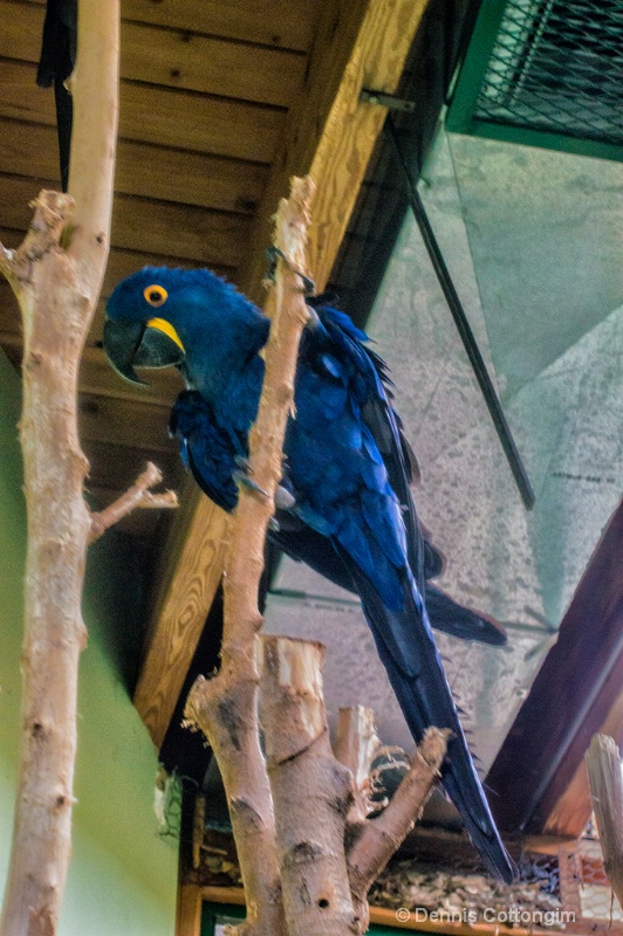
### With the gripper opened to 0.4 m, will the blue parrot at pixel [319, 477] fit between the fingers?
yes

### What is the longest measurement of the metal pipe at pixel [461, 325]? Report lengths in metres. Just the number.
0.58

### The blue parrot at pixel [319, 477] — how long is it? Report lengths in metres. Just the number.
0.93

